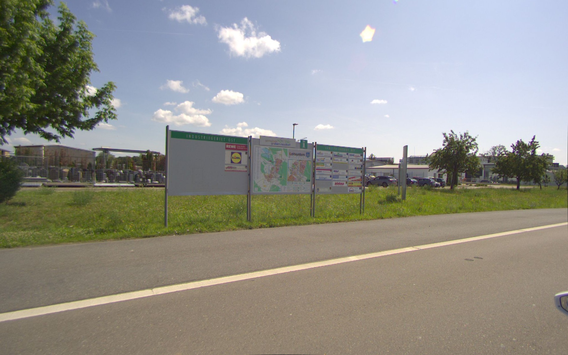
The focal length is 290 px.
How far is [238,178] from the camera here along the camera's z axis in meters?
9.44

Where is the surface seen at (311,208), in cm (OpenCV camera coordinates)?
(94, 103, 1093)

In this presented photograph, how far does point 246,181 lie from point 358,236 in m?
3.97

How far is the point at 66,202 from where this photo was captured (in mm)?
9317

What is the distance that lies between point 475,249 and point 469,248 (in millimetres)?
233

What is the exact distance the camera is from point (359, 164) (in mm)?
12074

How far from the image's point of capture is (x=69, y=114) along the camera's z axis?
9619 millimetres

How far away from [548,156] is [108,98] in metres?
45.5

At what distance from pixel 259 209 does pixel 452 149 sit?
77.7 ft

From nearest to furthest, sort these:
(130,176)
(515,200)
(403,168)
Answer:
1. (403,168)
2. (515,200)
3. (130,176)

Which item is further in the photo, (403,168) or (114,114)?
(403,168)

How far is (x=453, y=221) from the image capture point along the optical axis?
1064 centimetres

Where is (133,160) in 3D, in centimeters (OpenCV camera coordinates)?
(-3037, -374, 5798)

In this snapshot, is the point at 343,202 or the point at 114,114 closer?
the point at 114,114

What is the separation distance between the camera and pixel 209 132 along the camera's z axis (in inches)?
348

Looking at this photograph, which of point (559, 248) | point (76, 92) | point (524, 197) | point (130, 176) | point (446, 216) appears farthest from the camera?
point (130, 176)

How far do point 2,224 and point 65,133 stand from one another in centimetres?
319

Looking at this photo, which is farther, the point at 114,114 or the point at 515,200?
the point at 515,200

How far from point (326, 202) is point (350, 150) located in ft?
8.57

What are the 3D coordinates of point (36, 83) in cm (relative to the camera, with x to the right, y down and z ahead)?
(-645, -238, 752)

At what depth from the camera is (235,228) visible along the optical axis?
8.70 metres

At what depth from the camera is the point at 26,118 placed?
8.88 metres

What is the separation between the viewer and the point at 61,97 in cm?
868
